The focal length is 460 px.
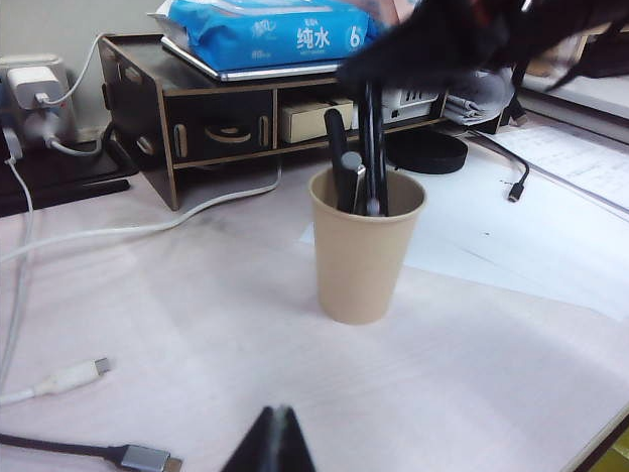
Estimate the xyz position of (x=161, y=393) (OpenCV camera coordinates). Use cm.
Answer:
(-8.6, 8.9, 26.1)

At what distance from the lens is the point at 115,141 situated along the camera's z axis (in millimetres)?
543

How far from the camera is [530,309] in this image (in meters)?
0.341

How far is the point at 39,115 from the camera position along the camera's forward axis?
0.494 m

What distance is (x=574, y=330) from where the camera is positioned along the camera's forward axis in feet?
1.066

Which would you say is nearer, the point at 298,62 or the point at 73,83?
the point at 298,62

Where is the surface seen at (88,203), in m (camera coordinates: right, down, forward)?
(-0.211, -0.031, 0.436)

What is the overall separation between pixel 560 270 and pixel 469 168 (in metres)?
0.204

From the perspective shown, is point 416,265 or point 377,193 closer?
point 377,193

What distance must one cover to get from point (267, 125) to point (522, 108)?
458 millimetres

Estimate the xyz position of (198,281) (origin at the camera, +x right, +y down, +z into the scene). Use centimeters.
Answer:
(-8.7, 3.4, 34.6)

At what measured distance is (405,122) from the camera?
0.561 m

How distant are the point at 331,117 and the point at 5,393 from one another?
24.8 centimetres

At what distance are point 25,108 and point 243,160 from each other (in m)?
0.218

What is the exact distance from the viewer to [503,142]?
636 millimetres

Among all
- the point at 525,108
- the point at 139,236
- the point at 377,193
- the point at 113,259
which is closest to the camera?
the point at 377,193

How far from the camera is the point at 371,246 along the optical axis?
27.2cm

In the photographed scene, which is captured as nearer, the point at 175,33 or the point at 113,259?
the point at 113,259

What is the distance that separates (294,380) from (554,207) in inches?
14.06

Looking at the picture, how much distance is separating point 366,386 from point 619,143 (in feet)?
1.995

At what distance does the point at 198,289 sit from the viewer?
33.8cm

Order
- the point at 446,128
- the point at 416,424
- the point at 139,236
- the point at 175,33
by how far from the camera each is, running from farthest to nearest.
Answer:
the point at 446,128
the point at 175,33
the point at 139,236
the point at 416,424

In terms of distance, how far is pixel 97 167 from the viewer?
1.612ft
